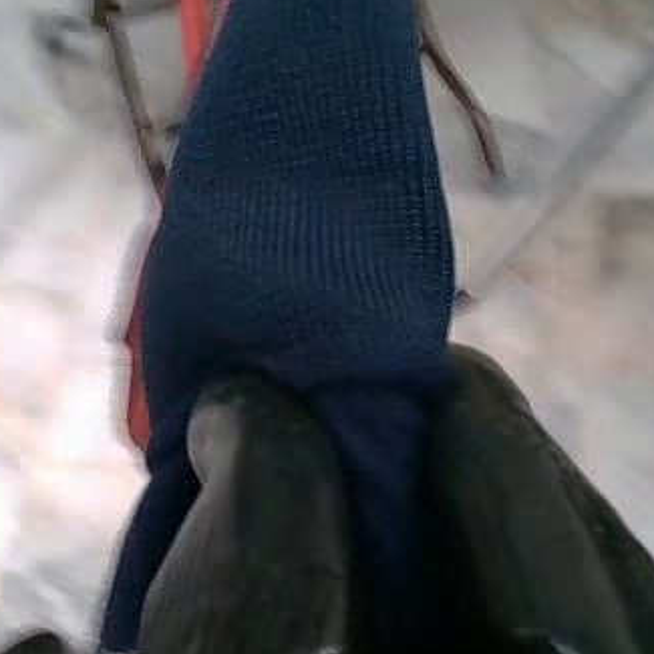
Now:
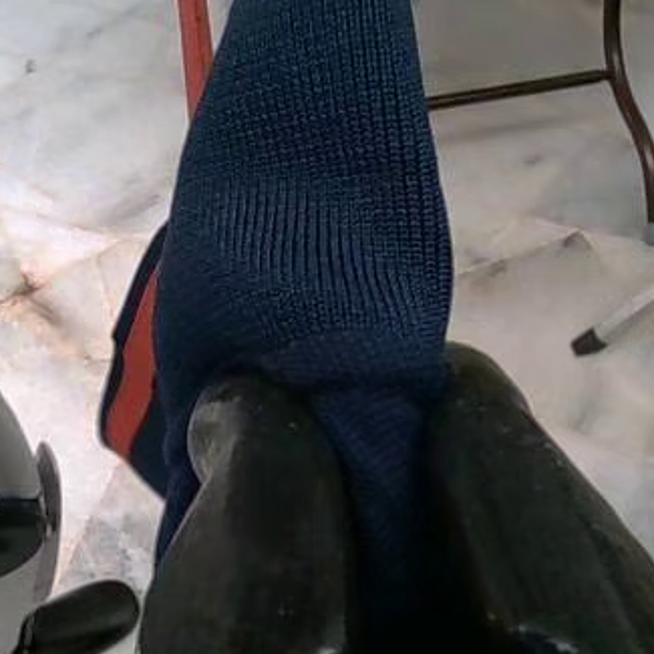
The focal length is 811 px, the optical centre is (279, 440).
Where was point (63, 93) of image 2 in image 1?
out of view
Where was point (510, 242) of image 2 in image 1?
hidden
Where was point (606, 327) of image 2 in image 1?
[474, 282]
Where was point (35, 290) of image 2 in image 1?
out of view
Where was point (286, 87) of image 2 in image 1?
on the gripper
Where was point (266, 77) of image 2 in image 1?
on the gripper
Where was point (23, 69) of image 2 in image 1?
out of view
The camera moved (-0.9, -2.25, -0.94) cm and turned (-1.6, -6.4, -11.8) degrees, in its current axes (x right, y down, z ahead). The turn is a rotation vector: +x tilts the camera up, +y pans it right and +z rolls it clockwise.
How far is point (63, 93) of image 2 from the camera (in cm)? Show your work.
Match in image 1: out of view, so can't triangulate
Depth ≈ 121.9 cm
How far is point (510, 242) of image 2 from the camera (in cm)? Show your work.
Match in image 1: hidden, so can't triangulate
Depth ≈ 107.0 cm
